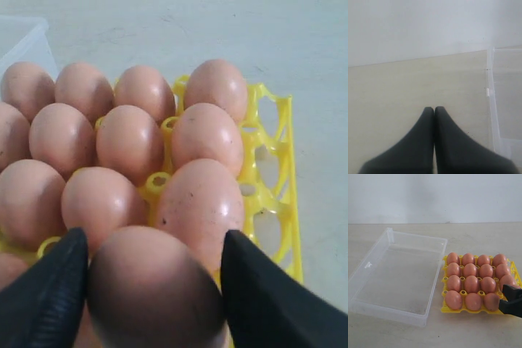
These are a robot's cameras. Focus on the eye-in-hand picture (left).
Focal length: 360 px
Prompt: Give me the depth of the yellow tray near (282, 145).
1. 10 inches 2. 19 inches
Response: 1.

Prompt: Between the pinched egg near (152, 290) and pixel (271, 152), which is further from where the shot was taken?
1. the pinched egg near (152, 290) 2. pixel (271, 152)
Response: 2.

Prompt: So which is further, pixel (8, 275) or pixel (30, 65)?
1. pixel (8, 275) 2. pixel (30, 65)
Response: 2.

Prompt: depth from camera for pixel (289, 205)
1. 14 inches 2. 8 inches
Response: 2.

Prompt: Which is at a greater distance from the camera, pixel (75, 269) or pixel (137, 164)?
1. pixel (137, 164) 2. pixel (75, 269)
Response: 1.

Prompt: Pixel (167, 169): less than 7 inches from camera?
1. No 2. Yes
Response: 1.

